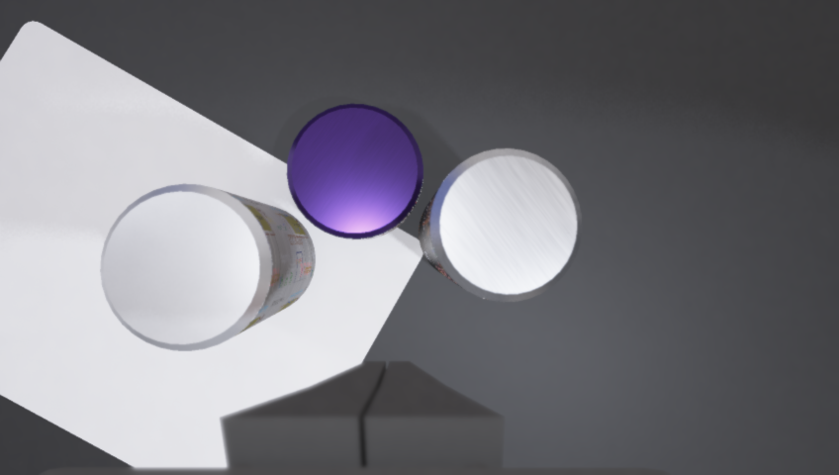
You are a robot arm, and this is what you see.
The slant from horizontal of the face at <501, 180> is 0 degrees.
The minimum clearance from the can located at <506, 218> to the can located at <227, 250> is 0.07 meters.
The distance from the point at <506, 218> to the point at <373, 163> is 0.11 meters.
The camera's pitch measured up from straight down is 3 degrees.
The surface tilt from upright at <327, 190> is 90 degrees.
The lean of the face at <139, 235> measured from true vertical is 90 degrees.
